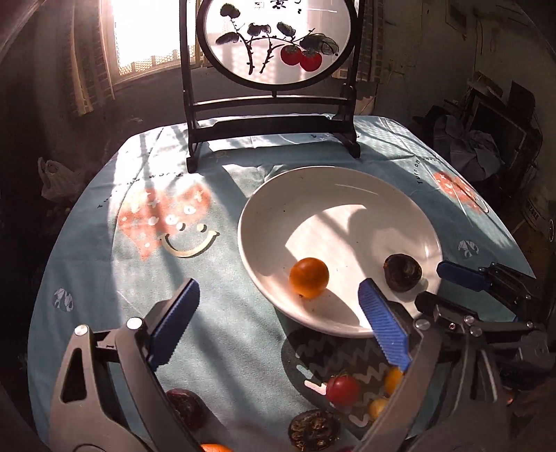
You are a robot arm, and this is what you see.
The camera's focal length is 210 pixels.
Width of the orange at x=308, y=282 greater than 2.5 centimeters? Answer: Yes
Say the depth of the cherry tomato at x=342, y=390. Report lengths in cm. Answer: Approx. 12.7 centimeters
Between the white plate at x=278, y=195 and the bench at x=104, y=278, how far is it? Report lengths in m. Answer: Approx. 0.265 meters
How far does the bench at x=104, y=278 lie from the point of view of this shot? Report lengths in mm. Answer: Approx. 197 millimeters
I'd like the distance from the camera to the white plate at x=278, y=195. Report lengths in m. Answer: Approx. 0.297 meters
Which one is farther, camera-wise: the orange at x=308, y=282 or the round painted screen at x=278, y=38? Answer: The round painted screen
